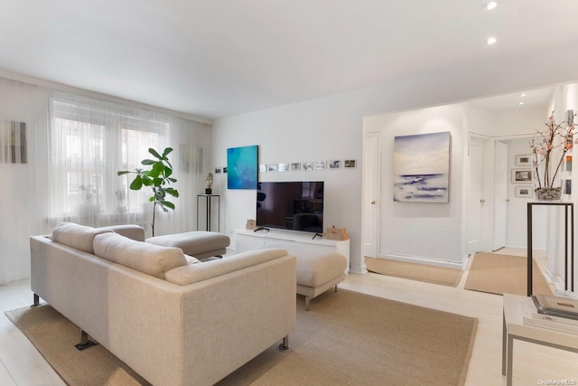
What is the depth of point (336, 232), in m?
4.047
